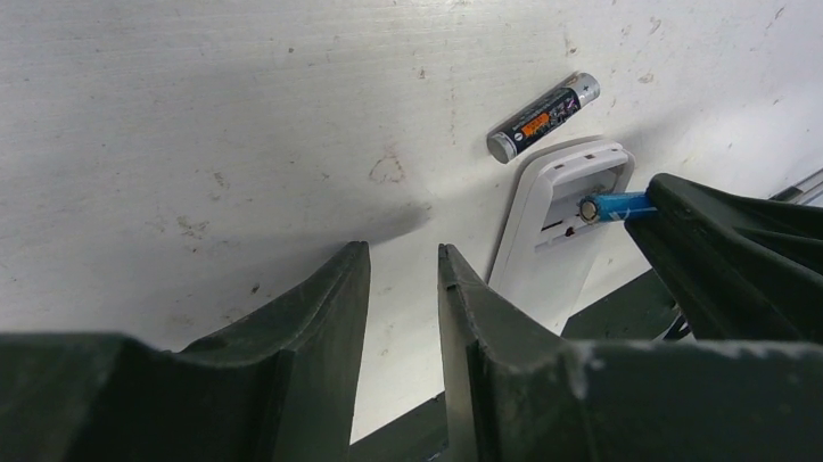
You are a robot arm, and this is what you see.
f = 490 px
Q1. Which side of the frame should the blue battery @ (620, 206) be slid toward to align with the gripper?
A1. Left

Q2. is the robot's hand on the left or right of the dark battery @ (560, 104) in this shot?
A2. Left

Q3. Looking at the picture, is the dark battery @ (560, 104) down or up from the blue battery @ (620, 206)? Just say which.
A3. Up

